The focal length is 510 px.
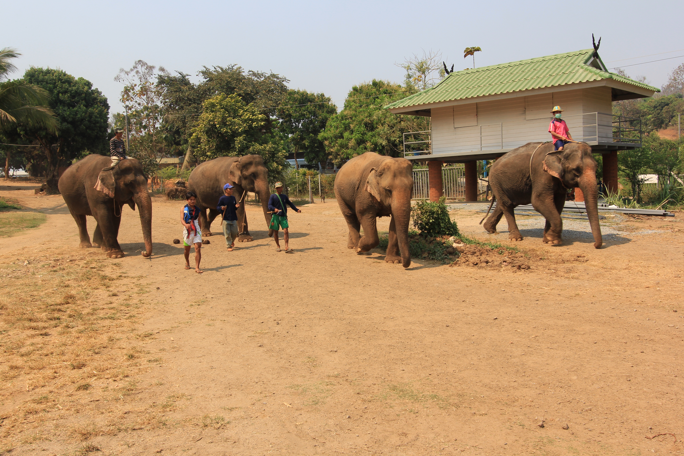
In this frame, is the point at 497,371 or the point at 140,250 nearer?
the point at 497,371

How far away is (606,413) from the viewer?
13.6 feet

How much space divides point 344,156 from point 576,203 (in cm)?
2529

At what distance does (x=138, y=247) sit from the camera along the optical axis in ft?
44.1

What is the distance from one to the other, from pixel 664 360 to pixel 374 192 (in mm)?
6140

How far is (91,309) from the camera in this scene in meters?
7.66

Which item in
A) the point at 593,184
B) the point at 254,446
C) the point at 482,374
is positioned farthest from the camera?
the point at 593,184

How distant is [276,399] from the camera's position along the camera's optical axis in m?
4.55

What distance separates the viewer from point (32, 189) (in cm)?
3428

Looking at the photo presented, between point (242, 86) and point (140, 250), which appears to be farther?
point (242, 86)

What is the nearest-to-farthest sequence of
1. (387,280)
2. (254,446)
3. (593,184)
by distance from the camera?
(254,446)
(387,280)
(593,184)

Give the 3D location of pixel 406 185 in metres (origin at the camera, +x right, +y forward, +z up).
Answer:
(1.25, 9.80, 0.81)

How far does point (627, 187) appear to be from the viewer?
26.1m

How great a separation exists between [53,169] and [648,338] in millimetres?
35829

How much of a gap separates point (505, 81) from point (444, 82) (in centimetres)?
404

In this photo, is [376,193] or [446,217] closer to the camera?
[376,193]

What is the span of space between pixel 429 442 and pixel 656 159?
25.1 metres

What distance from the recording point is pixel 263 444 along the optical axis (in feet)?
12.5

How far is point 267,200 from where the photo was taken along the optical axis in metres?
14.3

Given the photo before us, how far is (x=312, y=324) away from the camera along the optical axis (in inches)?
269

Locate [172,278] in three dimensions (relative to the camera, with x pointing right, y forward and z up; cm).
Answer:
(-328, 981, -98)

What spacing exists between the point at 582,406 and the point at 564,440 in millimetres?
639

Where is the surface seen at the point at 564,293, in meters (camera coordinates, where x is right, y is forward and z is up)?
(3.50, 8.01, -1.04)
